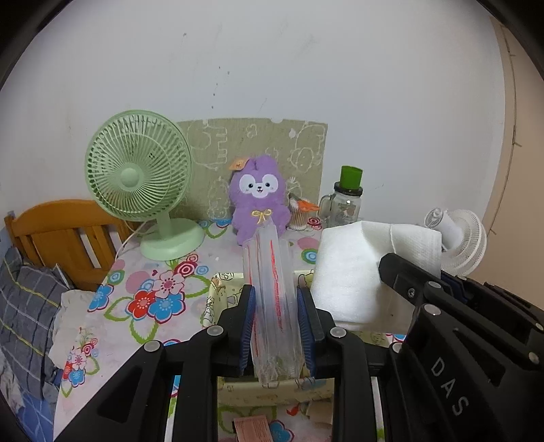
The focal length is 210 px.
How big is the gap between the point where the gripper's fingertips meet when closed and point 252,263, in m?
0.023

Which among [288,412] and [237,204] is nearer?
[288,412]

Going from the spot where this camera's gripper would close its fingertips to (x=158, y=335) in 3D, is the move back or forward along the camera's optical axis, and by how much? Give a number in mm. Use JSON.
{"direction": "forward", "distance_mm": 140}

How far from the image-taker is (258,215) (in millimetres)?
465

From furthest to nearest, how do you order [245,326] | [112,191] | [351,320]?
[112,191] > [351,320] > [245,326]

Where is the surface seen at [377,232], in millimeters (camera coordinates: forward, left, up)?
(124, -67, 3)

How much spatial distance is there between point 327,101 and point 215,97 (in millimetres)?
288

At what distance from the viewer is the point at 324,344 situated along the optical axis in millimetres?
72

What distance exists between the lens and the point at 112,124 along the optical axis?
8.91 inches

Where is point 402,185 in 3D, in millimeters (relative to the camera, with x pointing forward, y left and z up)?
(619, -449, 182)

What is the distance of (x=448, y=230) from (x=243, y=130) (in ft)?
2.362

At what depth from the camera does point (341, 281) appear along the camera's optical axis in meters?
0.120

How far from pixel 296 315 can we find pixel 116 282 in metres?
0.422

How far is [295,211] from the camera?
527 mm

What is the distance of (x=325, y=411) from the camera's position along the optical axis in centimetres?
19.0

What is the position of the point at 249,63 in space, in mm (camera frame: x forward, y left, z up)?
(378, 61, 426)

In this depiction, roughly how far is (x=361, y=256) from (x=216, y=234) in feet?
1.487

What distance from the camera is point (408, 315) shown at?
112 millimetres

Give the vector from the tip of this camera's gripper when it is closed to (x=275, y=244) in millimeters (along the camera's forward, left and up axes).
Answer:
(11, -1, 30)

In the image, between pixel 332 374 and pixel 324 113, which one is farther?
pixel 324 113

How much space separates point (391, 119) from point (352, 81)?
173mm

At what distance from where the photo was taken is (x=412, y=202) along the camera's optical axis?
0.662m

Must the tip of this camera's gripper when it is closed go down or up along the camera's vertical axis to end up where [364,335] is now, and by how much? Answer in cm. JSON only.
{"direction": "down", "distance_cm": 7.7}

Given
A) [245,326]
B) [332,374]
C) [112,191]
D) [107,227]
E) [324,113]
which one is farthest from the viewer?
[107,227]

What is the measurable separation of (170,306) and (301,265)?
27.3 cm

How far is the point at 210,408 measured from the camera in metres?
0.040

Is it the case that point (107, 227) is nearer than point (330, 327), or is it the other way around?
point (330, 327)
